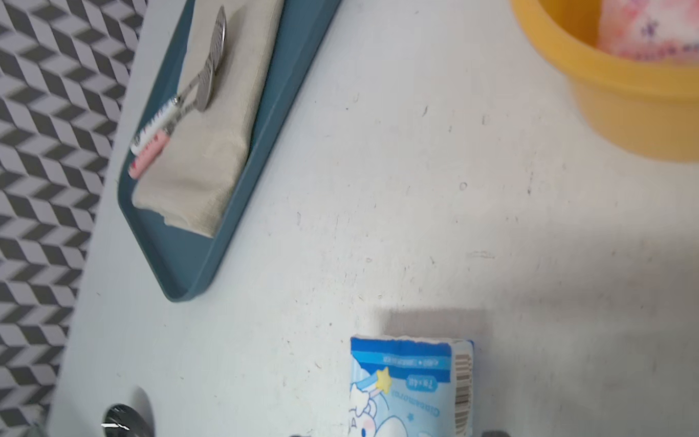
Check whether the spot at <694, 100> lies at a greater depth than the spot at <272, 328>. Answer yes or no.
no

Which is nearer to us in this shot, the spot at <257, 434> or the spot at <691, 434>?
spot at <691, 434>

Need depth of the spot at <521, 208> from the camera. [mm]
139

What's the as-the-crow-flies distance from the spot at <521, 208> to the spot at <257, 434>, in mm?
190

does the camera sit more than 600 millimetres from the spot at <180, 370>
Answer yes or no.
no

